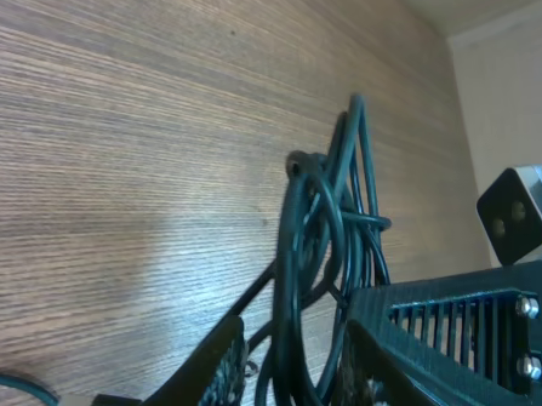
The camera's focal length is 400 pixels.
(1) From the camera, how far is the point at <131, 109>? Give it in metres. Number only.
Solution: 0.234
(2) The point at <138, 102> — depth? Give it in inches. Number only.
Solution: 9.4
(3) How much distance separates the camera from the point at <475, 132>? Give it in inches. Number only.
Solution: 27.8
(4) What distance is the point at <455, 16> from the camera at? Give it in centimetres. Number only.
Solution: 65.6
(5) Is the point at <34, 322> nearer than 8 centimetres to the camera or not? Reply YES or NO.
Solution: NO.
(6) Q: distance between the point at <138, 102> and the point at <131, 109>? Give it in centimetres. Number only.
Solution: 0.7
